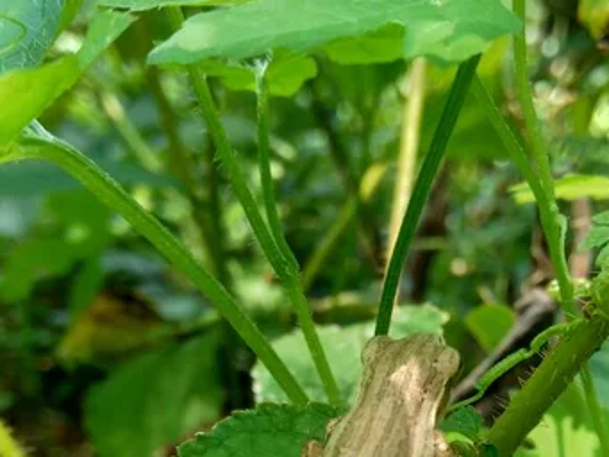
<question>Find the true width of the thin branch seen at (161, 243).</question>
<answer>0.3 cm.</answer>
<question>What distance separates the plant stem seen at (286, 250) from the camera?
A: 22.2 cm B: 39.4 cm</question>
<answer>A: 22.2 cm</answer>
